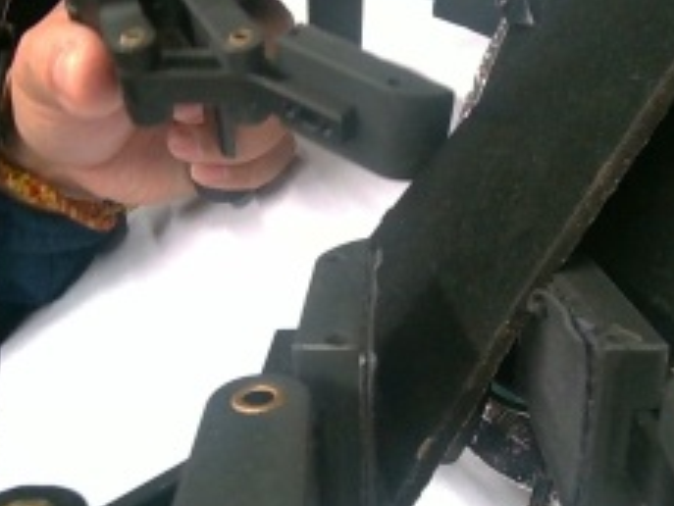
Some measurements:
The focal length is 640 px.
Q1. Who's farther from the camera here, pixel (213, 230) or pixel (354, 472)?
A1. Pixel (213, 230)

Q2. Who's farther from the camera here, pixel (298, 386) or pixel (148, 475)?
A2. Pixel (148, 475)

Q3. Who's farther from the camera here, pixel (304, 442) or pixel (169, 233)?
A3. Pixel (169, 233)

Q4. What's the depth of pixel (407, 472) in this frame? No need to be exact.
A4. Around 9 centimeters

